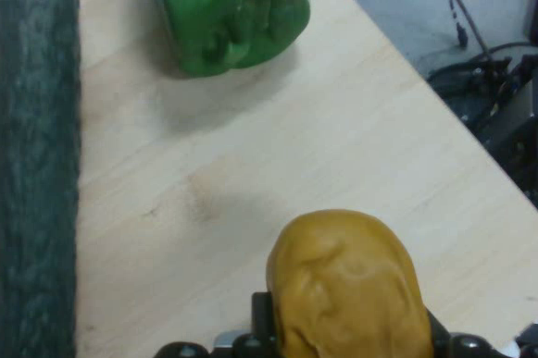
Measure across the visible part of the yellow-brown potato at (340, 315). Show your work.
Real size ≈ 4.0 cm
Opposite edges: (276, 327), (421, 300)
Size in the image = sqrt((421 - 276)^2 + (327 - 300)^2) = 147 px
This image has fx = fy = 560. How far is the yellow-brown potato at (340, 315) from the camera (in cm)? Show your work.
Depth = focal length * real size / size in the image = 560 * 4.0 / 147 = 15.2 cm
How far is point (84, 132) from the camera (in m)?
0.27
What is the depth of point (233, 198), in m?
0.26
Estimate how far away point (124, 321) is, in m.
0.25
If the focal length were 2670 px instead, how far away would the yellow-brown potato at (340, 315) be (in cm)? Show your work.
Depth = focal length * real size / size in the image = 2670 * 4.0 / 147 = 72.7 cm
